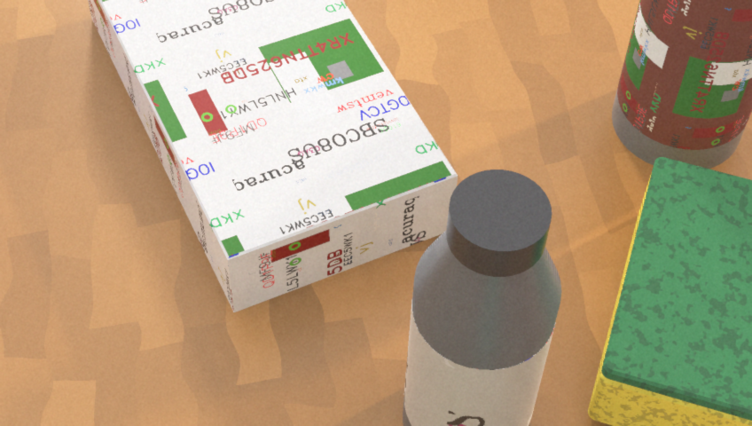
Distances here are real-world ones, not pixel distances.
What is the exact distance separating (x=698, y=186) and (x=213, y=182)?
0.188 m

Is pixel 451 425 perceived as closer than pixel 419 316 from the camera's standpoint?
No

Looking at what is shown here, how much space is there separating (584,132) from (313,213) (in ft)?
0.470

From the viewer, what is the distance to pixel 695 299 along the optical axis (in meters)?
0.466

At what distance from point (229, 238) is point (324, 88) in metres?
0.083

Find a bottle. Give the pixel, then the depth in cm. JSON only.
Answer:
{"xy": [483, 307], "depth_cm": 38.3}

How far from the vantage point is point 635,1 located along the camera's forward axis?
24.15 inches

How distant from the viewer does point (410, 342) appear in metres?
0.427

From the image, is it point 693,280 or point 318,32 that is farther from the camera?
point 318,32

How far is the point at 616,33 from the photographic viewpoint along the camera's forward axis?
60.0cm

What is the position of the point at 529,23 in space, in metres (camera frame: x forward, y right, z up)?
(0.603, 0.072, 0.089)

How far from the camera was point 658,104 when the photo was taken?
0.525m

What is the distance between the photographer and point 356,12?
604mm

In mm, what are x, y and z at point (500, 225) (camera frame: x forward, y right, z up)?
(370, 36, -4)

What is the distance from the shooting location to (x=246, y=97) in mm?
520

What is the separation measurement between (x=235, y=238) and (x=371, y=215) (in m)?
0.053

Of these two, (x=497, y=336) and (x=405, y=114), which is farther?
(x=405, y=114)

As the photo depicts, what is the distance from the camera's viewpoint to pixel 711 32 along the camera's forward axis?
485 mm
